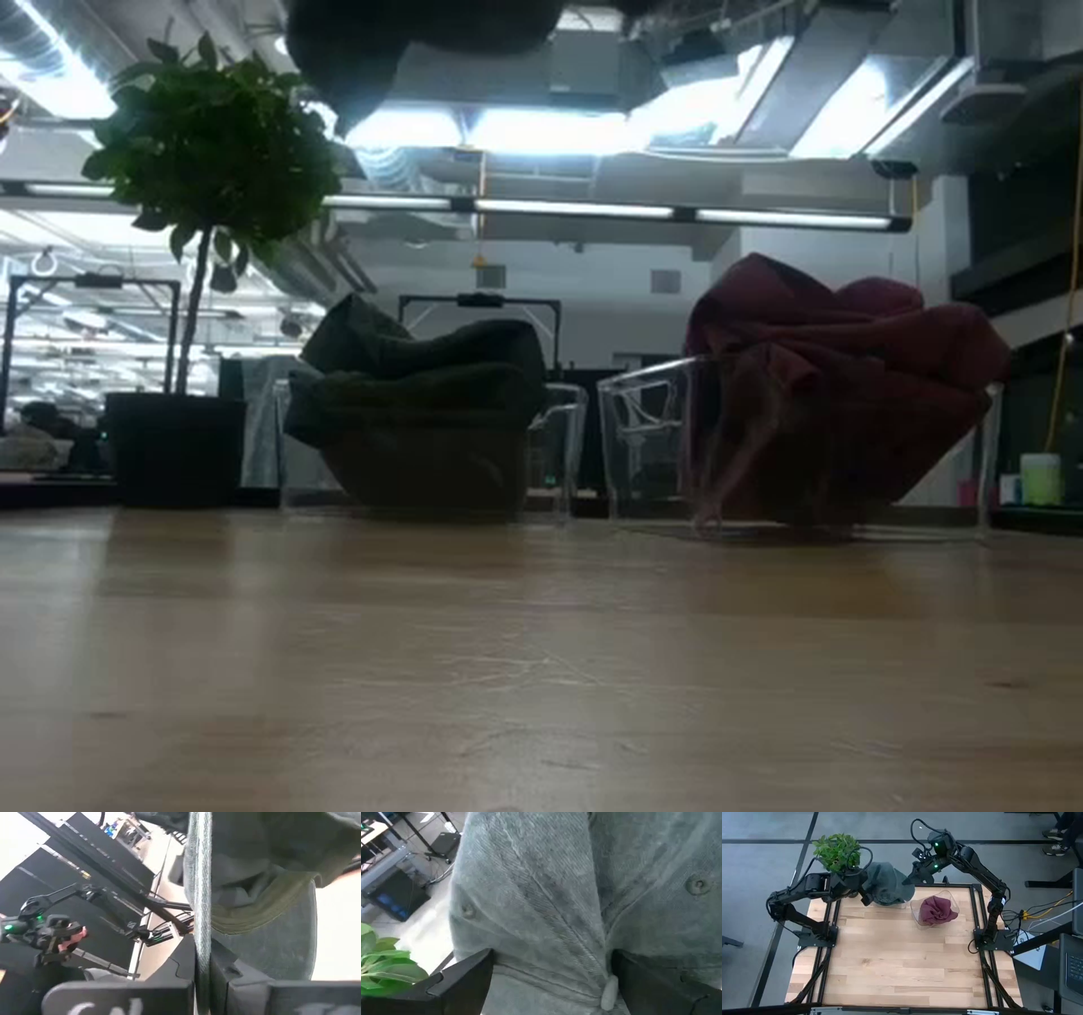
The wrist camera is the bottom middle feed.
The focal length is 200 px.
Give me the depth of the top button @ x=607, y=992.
9.3 cm from the camera.
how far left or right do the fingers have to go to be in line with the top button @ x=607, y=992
For the top button @ x=607, y=992: 2.4 cm to the right.
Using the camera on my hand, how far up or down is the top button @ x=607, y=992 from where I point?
I'd say 0.6 cm down.
